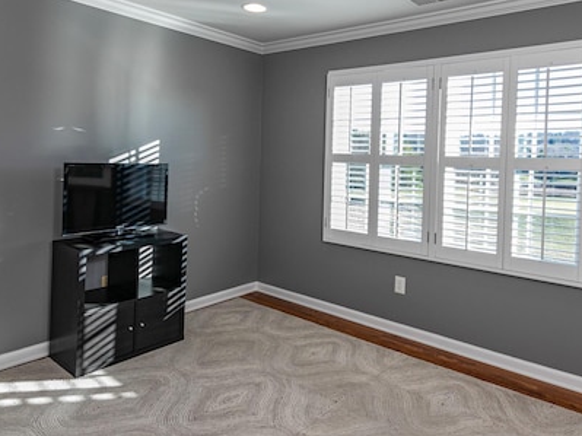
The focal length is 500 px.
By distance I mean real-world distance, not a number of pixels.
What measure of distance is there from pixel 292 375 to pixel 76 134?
2176 mm

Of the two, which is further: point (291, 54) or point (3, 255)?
point (291, 54)

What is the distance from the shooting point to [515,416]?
2.75 metres

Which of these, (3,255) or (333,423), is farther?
(3,255)

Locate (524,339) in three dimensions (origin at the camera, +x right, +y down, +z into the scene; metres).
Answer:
(1.56, 0.81, 3.30)

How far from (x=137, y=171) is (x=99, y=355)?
49.8 inches

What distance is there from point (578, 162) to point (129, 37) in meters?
3.18

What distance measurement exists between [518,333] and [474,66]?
1843 mm

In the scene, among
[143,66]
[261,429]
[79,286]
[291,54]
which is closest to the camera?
[261,429]

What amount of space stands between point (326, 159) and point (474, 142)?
4.45ft

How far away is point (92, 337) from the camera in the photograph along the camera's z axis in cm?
315

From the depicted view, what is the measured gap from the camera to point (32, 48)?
3.14 m

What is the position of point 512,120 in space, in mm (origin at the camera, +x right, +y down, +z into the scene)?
(1450, -640, 3221)

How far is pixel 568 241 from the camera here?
3.04m

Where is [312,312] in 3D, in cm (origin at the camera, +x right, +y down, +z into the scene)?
(20, 85, 444)

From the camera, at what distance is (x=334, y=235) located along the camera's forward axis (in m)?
4.33

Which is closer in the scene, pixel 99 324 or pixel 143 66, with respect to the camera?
pixel 99 324

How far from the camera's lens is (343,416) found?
272 centimetres

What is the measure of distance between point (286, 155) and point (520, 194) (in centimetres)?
218

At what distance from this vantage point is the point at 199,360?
336cm

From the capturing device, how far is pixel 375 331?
4.04 m

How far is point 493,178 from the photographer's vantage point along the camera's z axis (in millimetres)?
3329

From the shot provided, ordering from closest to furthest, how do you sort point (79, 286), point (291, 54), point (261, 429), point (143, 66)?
point (261, 429) < point (79, 286) < point (143, 66) < point (291, 54)
